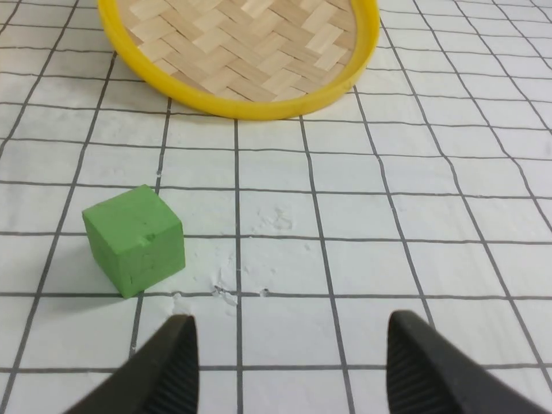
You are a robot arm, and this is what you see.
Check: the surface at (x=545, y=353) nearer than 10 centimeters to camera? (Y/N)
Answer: N
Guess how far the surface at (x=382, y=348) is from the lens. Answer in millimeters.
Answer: 248
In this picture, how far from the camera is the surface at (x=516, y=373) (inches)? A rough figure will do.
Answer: 10
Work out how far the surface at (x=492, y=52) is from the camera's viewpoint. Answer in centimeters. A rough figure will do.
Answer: 49
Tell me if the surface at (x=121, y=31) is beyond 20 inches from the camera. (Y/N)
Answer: N
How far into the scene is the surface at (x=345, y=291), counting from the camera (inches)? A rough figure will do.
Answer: 11
